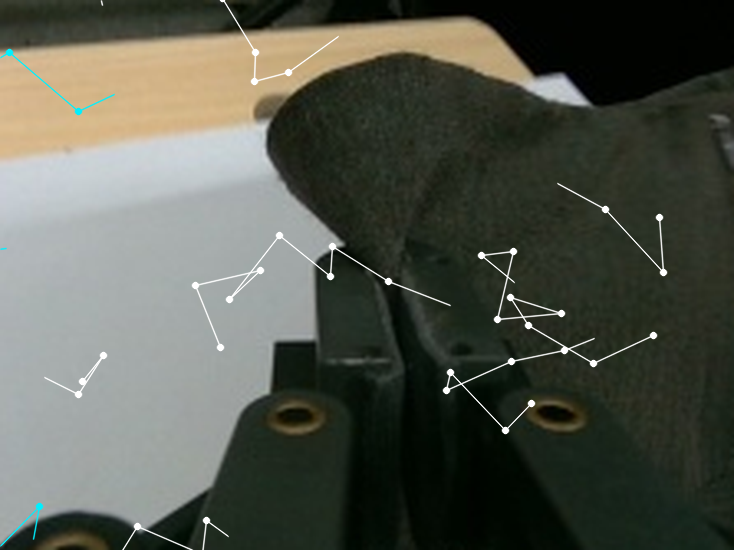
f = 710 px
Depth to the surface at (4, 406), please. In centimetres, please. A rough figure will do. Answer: 28cm
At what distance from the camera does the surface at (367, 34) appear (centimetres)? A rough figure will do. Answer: 57cm
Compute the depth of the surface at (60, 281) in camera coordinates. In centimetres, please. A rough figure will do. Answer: 32cm
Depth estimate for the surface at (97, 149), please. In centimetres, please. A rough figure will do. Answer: 37cm
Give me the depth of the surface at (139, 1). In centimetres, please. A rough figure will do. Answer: 150cm
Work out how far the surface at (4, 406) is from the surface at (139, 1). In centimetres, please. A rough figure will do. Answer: 143cm
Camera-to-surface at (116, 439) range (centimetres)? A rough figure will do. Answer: 29cm
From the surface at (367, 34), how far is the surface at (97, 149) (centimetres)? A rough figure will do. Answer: 28cm
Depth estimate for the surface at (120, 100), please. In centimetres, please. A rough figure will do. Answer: 42cm
